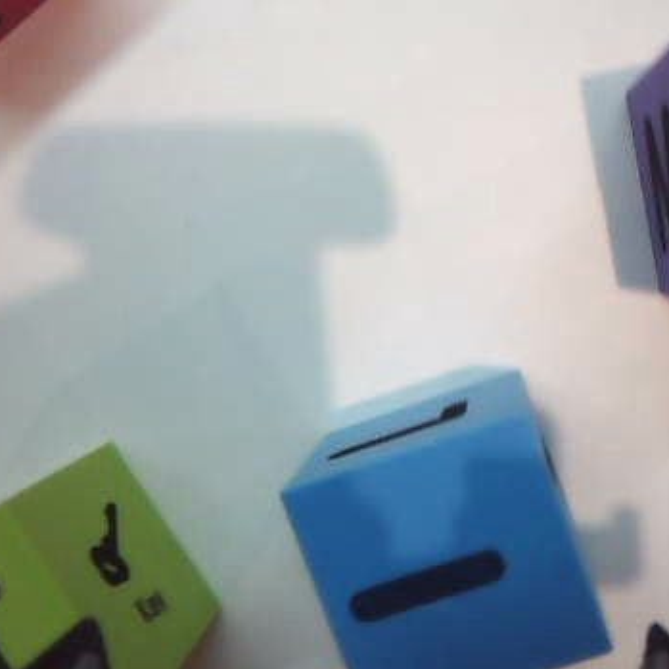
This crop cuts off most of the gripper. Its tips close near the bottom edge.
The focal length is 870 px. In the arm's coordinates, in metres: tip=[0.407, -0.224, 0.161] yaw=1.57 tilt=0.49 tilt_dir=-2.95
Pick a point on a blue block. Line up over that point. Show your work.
Blue block: pixel (426, 510)
Going straight down, the gripper lands at: (439, 498)
Offset right in the image ≈ -0.002 m
Offset up in the image ≈ -0.003 m
Image right, in the arm's axes = (cos(yaw), sin(yaw)) = (cos(1.57), sin(1.57)) = (0.001, 1.000)
Image up, in the arm's axes = (-sin(yaw), cos(yaw)) = (-1.000, 0.001)
Move = offset right · image right + offset up · image up = -0.002 · (0.001, 1.000) + (-0.003) · (-1.000, 0.001) = (0.003, -0.002) m
Target = tip + move = (0.407, -0.224) + (0.003, -0.002) = (0.410, -0.226) m
Length of the move = √(0.003² + (-0.002)²) = 0.004 m
Lined up to begin with (within 0.02 m)? 0.004 < 0.02, so yes
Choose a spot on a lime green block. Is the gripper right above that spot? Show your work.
Lime green block: pixel (77, 545)
Going straight down, the gripper lands at: (439, 498)
Offset right in the image ≈ -0.077 m
Offset up in the image ≈ -0.017 m
Image right, in the arm's axes = (cos(yaw), sin(yaw)) = (cos(1.57), sin(1.57)) = (0.001, 1.000)
Image up, in the arm's axes = (-sin(yaw), cos(yaw)) = (-1.000, 0.001)
Move = offset right · image right + offset up · image up = -0.077 · (0.001, 1.000) + (-0.017) · (-1.000, 0.001) = (0.017, -0.077) m
Target = tip + move = (0.407, -0.224) + (0.017, -0.077) = (0.424, -0.301) m
Length of the move = √(0.017² + (-0.077)²) = 0.079 m
Lined up (within 0.02 m)? 0.079 ≥ 0.02, so no
